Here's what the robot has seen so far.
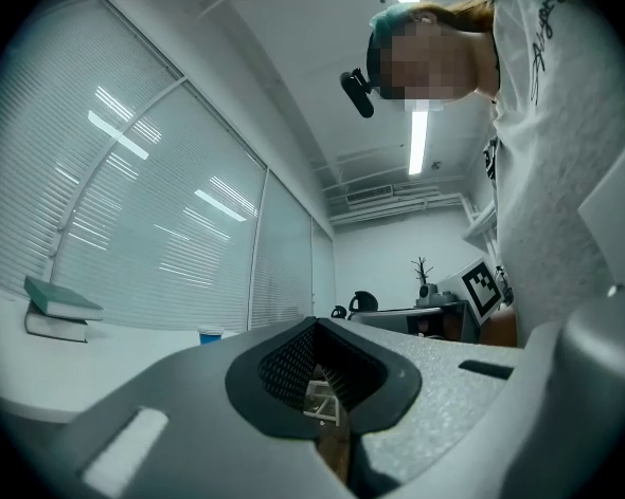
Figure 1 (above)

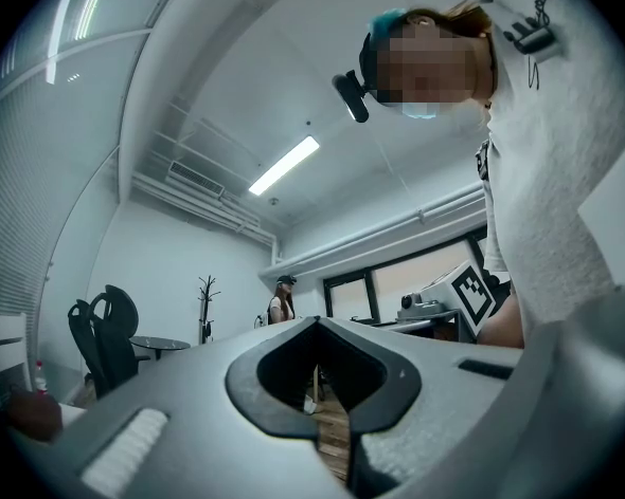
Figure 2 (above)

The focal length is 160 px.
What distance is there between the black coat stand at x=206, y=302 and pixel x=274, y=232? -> 7.0 feet
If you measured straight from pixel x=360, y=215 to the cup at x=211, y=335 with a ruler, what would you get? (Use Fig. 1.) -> 10.7 feet
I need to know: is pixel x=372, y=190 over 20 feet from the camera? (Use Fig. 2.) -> No
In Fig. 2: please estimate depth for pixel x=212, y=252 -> 9.0 feet
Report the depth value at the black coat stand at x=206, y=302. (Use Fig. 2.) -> 7.6 feet
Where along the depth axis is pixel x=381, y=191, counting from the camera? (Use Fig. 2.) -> 8.6 feet
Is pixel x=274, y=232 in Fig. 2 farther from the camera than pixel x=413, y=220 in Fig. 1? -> Yes
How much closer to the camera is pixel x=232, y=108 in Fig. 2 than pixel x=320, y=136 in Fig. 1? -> 2.0 feet
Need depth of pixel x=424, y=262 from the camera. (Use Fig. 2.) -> 7.3 feet
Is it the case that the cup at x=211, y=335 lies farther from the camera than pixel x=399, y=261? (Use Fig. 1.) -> No
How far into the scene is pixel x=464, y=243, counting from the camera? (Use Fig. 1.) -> 8.3 feet
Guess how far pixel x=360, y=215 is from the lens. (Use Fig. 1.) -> 10.6 feet
